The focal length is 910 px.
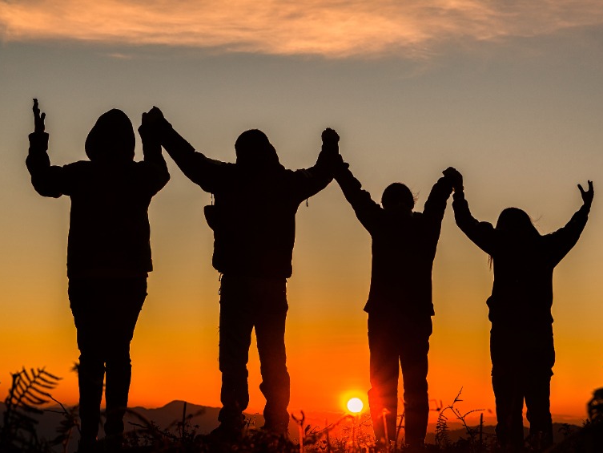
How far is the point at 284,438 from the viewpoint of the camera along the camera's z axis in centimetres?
361

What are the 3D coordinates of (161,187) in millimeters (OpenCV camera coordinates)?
(-1322, -370, 8613)

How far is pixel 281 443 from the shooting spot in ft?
12.3

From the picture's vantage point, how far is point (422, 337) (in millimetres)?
10052

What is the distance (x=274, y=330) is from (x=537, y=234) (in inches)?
136

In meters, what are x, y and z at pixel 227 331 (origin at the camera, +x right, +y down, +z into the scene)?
(-0.73, 1.03, 8.98)

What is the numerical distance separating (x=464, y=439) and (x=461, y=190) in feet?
12.0

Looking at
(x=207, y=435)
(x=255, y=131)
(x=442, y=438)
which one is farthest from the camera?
(x=255, y=131)

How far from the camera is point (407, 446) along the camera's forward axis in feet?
29.9

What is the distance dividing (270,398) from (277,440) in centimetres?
535

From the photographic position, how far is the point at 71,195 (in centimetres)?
843

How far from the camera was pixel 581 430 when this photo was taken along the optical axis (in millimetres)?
2673

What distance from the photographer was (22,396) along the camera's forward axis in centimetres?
269

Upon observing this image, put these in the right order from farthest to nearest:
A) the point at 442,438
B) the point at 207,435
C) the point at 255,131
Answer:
the point at 255,131, the point at 442,438, the point at 207,435

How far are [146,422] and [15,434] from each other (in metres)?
0.40

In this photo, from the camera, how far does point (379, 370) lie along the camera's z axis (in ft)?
33.0

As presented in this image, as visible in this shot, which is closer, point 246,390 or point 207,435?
point 207,435

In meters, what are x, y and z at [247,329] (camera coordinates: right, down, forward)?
(-0.54, 1.01, 8.98)

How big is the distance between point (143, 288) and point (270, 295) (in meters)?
1.30

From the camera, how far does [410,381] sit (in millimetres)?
10006

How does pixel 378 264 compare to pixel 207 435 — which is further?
pixel 378 264

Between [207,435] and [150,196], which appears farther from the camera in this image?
[150,196]

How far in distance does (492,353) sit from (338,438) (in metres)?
2.72
